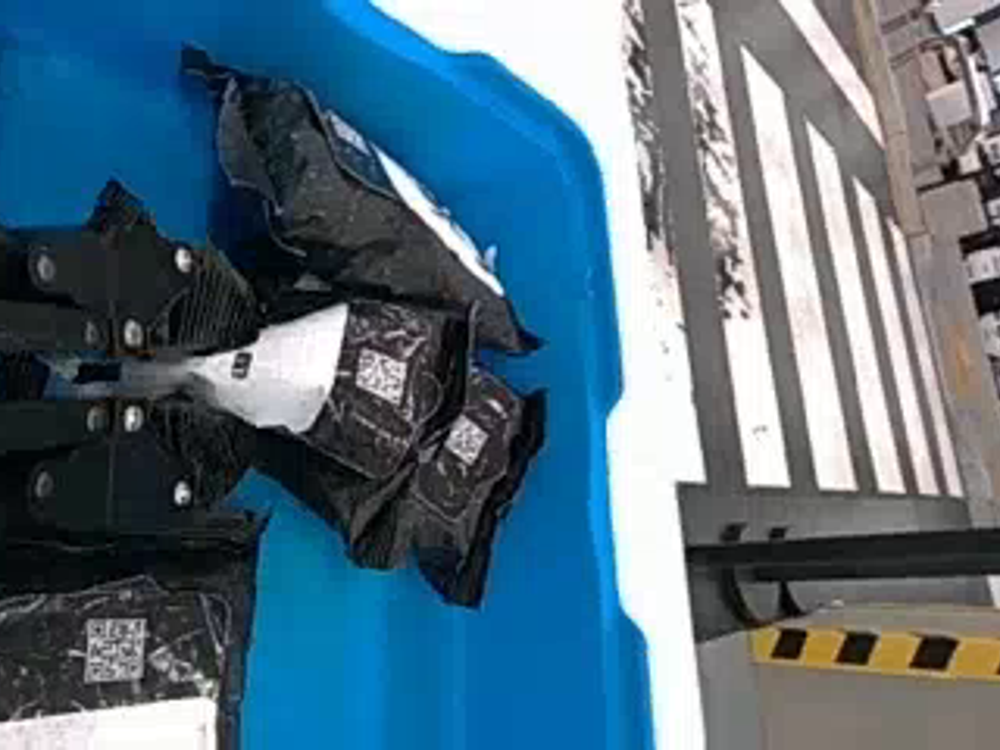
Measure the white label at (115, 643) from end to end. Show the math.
Actual size ≈ 1.3 cm
Edges: (115, 620), (115, 679)
Size in the image = 679 - 620 = 59 px
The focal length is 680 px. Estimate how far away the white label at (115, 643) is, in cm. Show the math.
Depth = focal length × actual size / size in the image = 680 × 1.3 / 59 = 15.0 cm
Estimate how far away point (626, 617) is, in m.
0.246
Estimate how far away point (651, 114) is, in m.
2.426
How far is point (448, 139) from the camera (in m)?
0.273
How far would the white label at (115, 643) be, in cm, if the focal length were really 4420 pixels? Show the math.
Depth = focal length × actual size / size in the image = 4420 × 1.3 / 59 = 97.4 cm
